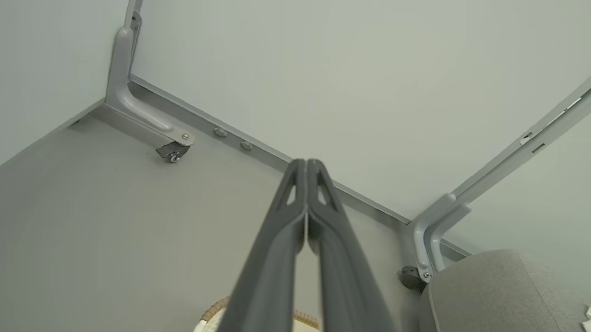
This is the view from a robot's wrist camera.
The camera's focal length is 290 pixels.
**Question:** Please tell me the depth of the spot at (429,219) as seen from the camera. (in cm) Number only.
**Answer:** 86.3

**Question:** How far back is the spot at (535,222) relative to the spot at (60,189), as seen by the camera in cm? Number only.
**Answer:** 32.9

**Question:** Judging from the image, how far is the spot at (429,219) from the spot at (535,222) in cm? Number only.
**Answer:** 31.9

